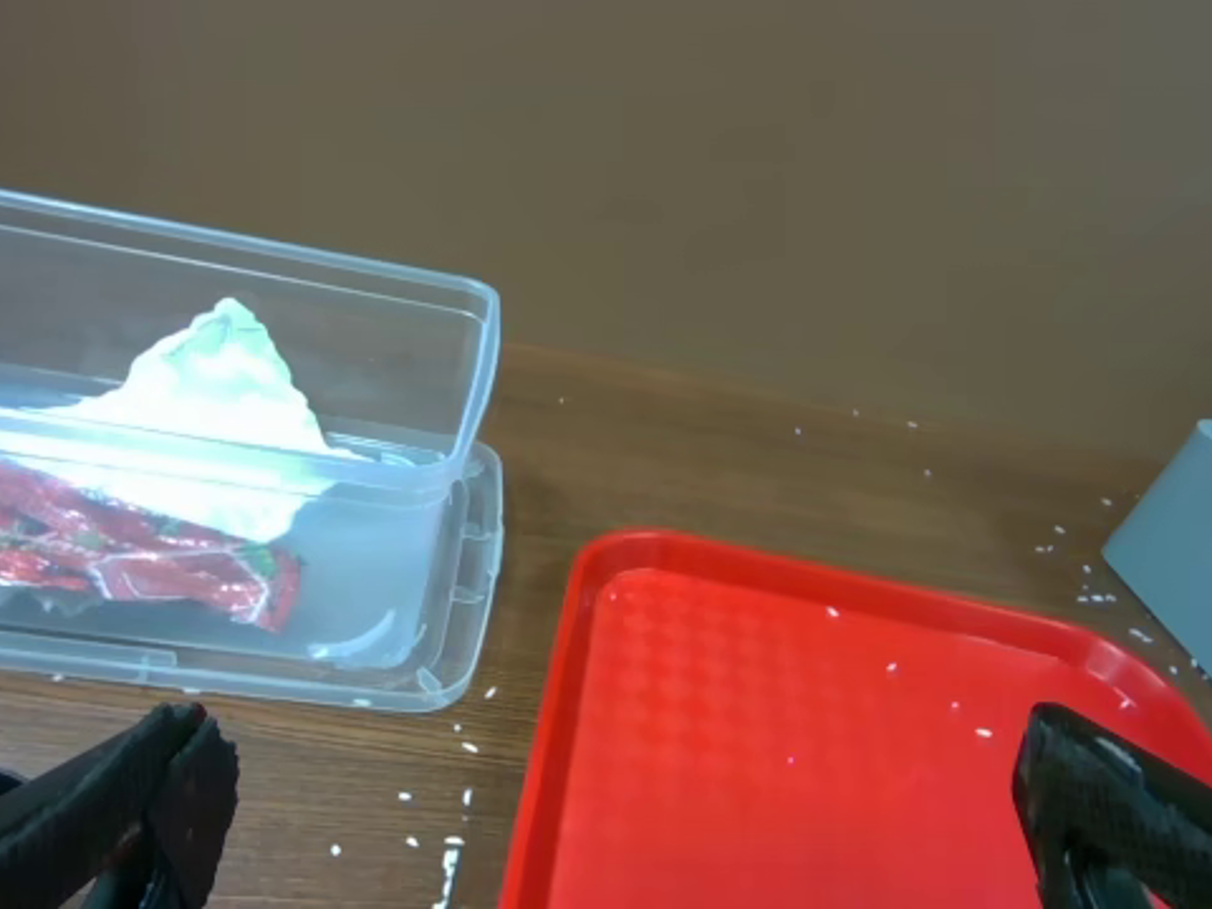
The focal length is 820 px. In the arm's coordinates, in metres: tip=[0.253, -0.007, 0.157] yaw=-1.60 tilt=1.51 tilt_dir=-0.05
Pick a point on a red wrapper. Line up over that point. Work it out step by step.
Red wrapper: at (3, 526)
Where the gripper would land: below the picture
Error right in the picture ≈ -0.186 m
Error up in the picture ≈ 0.160 m
Picture right, in the arm's axes = (cos(yaw), sin(yaw)) = (cos(-1.60), sin(-1.60)) = (-0.029, -1.000)
Picture up, in the arm's axes = (-sin(yaw), cos(yaw)) = (1.000, -0.029)
Move = error right × picture right + error up × picture up = -0.186 × (-0.029, -1.000) + 0.160 × (1.000, -0.029) = (0.165, 0.181) m
Goal = tip + move = (0.253, -0.007) + (0.165, 0.181) = (0.418, 0.174) m
Length of the move = √(0.165² + 0.181²) = 0.245 m
Already lined up (within 0.02 m)? 0.245 ≥ 0.02, so no
